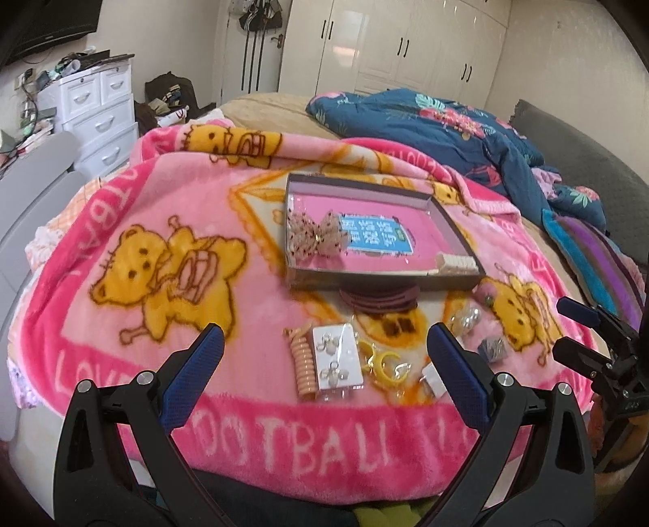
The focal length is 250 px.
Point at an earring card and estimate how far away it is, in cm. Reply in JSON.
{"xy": [337, 361], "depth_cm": 21.5}
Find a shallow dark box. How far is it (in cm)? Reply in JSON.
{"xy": [458, 239], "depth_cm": 40.4}
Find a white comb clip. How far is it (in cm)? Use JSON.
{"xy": [454, 264], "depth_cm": 32.9}
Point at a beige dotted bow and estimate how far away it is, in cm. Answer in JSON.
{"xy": [316, 235], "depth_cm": 33.7}
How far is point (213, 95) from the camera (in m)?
2.594
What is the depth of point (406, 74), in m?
2.018
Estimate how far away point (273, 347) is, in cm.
23.4
